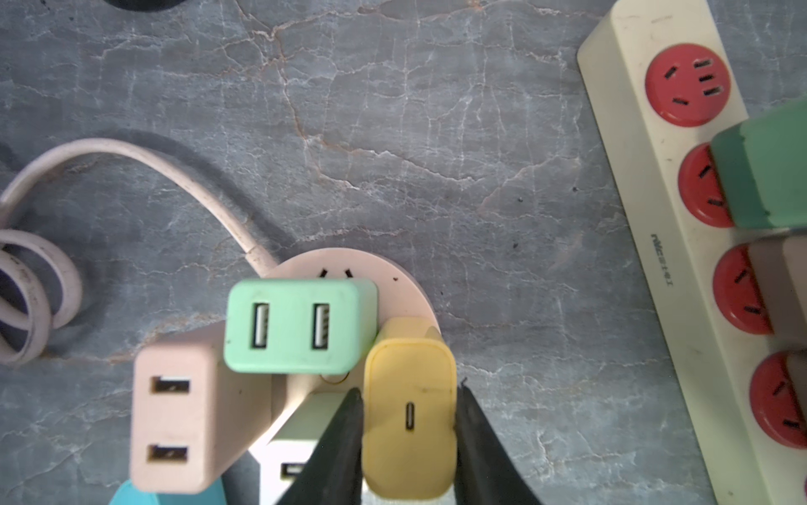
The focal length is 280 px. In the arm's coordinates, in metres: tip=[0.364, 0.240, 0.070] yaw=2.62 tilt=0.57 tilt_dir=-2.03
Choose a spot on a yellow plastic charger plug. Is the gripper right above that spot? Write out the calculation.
Yellow plastic charger plug: pixel (409, 437)
Spot straight below the gripper: (407, 406)
Error right in the picture ≈ 0.001 m
Error up in the picture ≈ 0.000 m
Picture right, in the arm's axes = (cos(yaw), sin(yaw)) = (cos(2.62), sin(2.62)) = (-0.867, 0.498)
Picture up, in the arm's axes = (-sin(yaw), cos(yaw)) = (-0.498, -0.867)
Move = error right × picture right + error up × picture up = 0.001 × (-0.867, 0.498) + 0.000 × (-0.498, -0.867) = (-0.001, 0.000) m
Goal = tip + move = (0.364, 0.240) + (-0.001, 0.000) = (0.363, 0.240) m
Length of the move = √((-0.001)² + 0.000²) = 0.001 m
Lined up (within 0.02 m)? 0.001 < 0.02, so yes
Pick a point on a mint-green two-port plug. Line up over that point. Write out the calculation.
Mint-green two-port plug: pixel (299, 326)
Spot straight below the gripper: (407, 406)
Error right in the picture ≈ -0.032 m
Error up in the picture ≈ 0.026 m
Picture right, in the arm's axes = (cos(yaw), sin(yaw)) = (cos(2.62), sin(2.62)) = (-0.867, 0.498)
Picture up, in the arm's axes = (-sin(yaw), cos(yaw)) = (-0.498, -0.867)
Move = error right × picture right + error up × picture up = -0.032 × (-0.867, 0.498) + 0.026 × (-0.498, -0.867) = (0.015, -0.038) m
Goal = tip + move = (0.364, 0.240) + (0.015, -0.038) = (0.379, 0.202) m
Length of the move = √(0.015² + (-0.038)²) = 0.041 m
Lined up before moving (within 0.02 m)? 0.041 ≥ 0.02, so no
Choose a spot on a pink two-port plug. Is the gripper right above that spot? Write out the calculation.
Pink two-port plug: pixel (178, 412)
Spot straight below the gripper: (407, 406)
Error right in the picture ≈ -0.067 m
Error up in the picture ≈ 0.003 m
Picture right, in the arm's axes = (cos(yaw), sin(yaw)) = (cos(2.62), sin(2.62)) = (-0.867, 0.498)
Picture up, in the arm's axes = (-sin(yaw), cos(yaw)) = (-0.498, -0.867)
Move = error right × picture right + error up × picture up = -0.067 × (-0.867, 0.498) + 0.003 × (-0.498, -0.867) = (0.057, -0.036) m
Goal = tip + move = (0.364, 0.240) + (0.057, -0.036) = (0.421, 0.204) m
Length of the move = √(0.057² + (-0.036)²) = 0.067 m
Lined up (within 0.02 m)? 0.067 ≥ 0.02, so no
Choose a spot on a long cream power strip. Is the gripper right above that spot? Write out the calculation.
Long cream power strip: pixel (664, 218)
Spot straight below the gripper: (407, 406)
Error right in the picture ≈ 0.122 m
Error up in the picture ≈ 0.068 m
Picture right, in the arm's axes = (cos(yaw), sin(yaw)) = (cos(2.62), sin(2.62)) = (-0.867, 0.498)
Picture up, in the arm's axes = (-sin(yaw), cos(yaw)) = (-0.498, -0.867)
Move = error right × picture right + error up × picture up = 0.122 × (-0.867, 0.498) + 0.068 × (-0.498, -0.867) = (-0.140, 0.002) m
Goal = tip + move = (0.364, 0.240) + (-0.140, 0.002) = (0.224, 0.242) m
Length of the move = √((-0.140)² + 0.002²) = 0.140 m
Lined up (within 0.02 m)? 0.140 ≥ 0.02, so no
